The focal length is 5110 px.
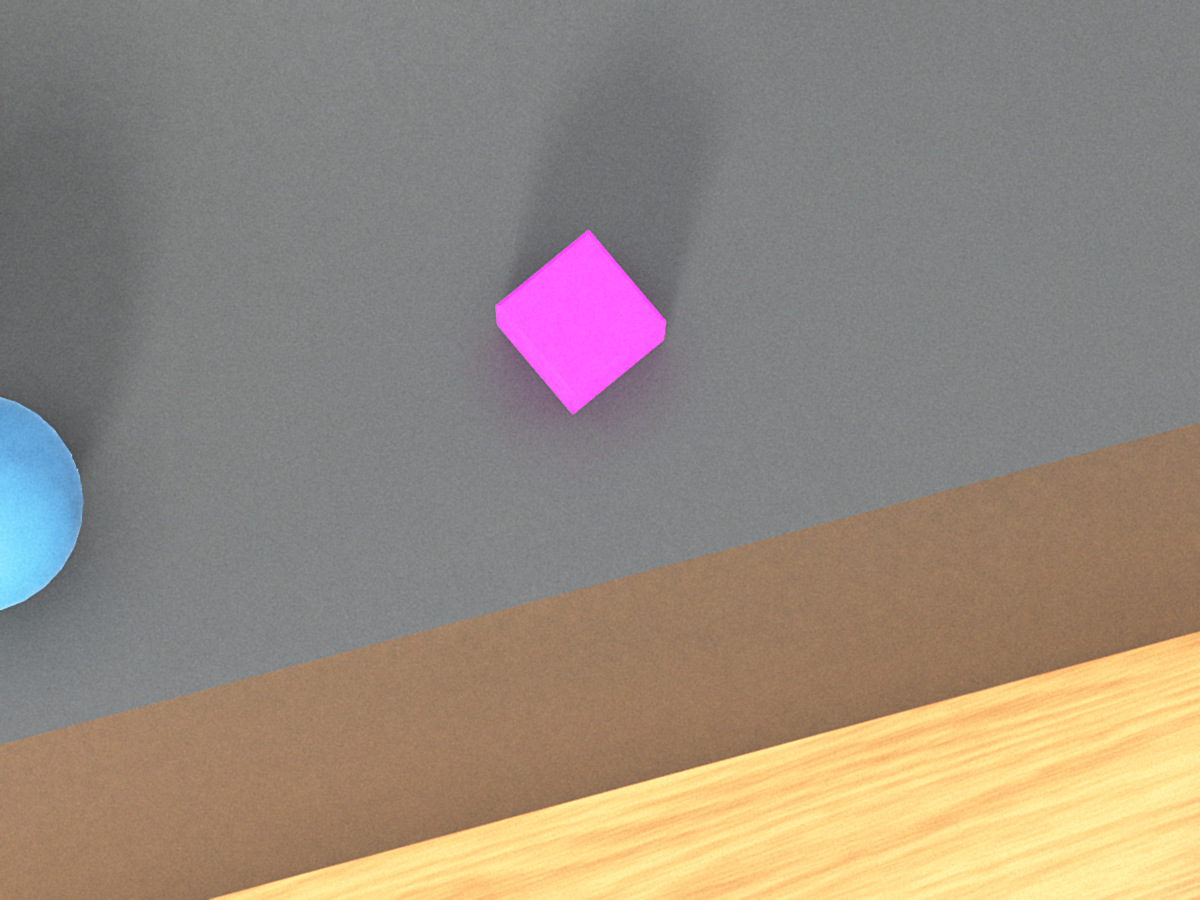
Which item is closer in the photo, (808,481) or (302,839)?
(808,481)

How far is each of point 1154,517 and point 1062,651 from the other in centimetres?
29.5

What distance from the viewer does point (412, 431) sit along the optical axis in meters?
0.948

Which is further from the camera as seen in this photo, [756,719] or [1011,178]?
[756,719]

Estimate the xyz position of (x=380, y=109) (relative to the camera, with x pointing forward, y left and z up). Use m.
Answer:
(0.957, 0.041, 0.064)

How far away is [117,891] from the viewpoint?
4.370 feet

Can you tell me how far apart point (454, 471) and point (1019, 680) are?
0.532 meters

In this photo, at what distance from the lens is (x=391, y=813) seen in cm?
132.3

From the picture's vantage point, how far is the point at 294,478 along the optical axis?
0.947m

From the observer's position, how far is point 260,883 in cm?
143.7

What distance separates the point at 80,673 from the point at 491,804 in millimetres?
449

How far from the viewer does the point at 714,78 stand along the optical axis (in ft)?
3.144

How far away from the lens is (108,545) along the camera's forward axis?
94.5 cm

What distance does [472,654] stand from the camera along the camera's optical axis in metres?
1.004

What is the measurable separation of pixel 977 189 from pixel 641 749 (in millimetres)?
406

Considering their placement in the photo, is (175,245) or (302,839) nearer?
(175,245)

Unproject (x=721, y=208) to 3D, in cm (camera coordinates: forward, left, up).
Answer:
(95.5, -2.3, 4.5)

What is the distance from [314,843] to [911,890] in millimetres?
191

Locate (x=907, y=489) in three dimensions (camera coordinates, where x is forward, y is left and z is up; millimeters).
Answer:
(947, -57, -7)

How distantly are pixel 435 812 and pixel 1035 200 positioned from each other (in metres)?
0.445

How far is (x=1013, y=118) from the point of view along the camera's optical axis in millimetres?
958
